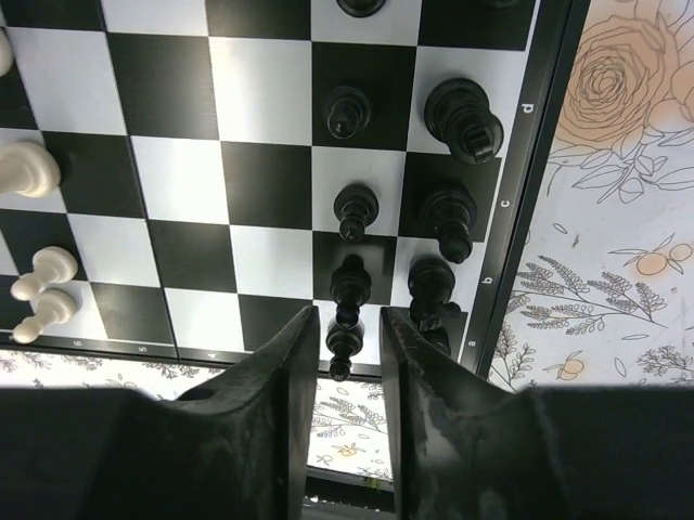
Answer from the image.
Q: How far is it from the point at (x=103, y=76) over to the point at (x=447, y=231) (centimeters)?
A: 12.1 cm
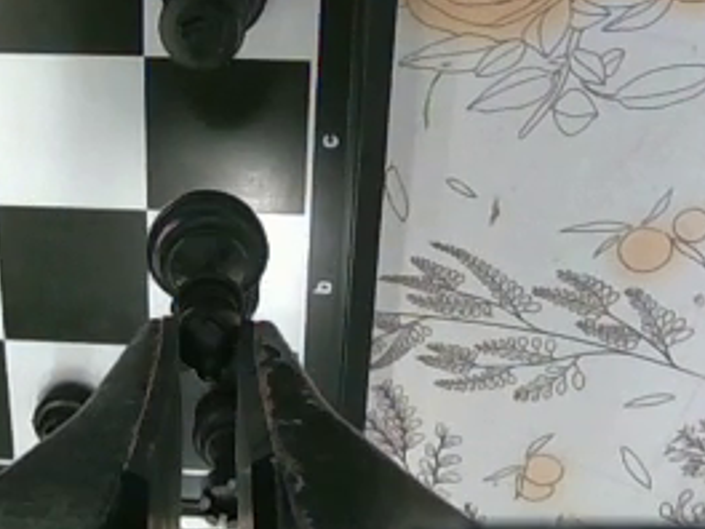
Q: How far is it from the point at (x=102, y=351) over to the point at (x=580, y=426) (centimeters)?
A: 11.3 cm
